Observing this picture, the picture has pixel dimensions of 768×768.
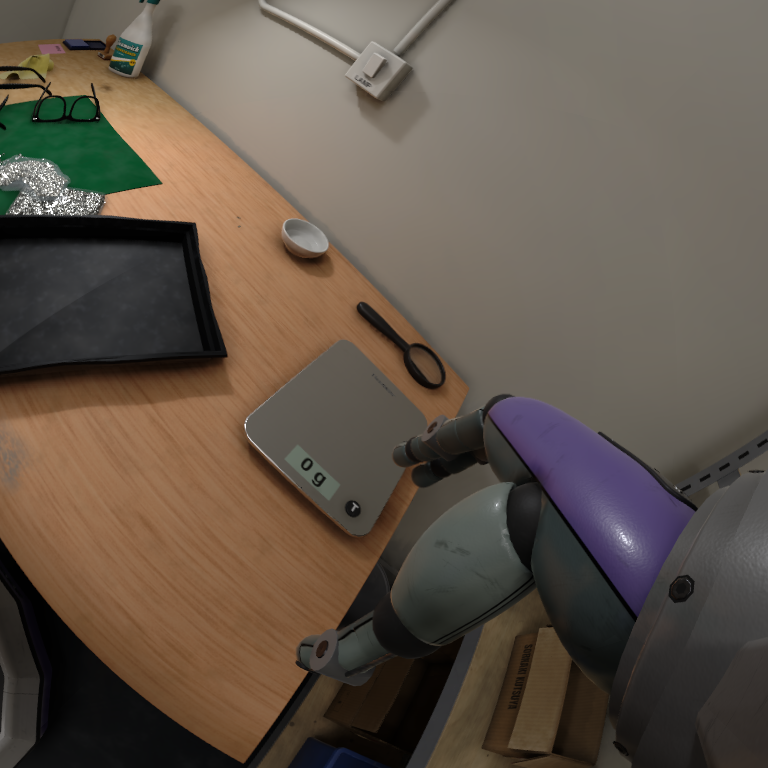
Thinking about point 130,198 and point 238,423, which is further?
point 130,198

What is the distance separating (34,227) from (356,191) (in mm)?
512

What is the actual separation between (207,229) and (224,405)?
288 millimetres

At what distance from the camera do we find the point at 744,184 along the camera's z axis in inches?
12.19

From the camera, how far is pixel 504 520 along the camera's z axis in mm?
74

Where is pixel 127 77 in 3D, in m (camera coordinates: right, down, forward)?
(-0.644, -0.770, 0.548)

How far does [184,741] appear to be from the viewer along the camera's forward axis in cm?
52.3

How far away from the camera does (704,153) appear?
1.064 feet

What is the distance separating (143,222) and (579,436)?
0.502 metres

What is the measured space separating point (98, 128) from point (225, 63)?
32.0 centimetres

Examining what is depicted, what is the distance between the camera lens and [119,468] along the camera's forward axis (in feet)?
0.839

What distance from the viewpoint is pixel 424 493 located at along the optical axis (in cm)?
88.1

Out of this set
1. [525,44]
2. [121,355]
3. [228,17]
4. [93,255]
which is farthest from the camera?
[228,17]

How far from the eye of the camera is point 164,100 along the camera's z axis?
0.590m

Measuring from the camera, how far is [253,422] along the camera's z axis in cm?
34.7

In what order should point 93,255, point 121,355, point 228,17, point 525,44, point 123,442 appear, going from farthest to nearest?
point 228,17, point 525,44, point 93,255, point 121,355, point 123,442

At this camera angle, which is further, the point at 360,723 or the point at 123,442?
the point at 360,723

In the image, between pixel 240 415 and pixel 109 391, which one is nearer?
pixel 109 391

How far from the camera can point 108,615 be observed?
18.7cm

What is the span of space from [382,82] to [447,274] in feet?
1.133

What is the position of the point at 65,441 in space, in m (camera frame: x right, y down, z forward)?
(-0.269, 0.049, 0.232)

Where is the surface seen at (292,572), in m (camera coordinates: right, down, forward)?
(-0.084, 0.173, 0.305)

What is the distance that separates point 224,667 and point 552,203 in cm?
67.9
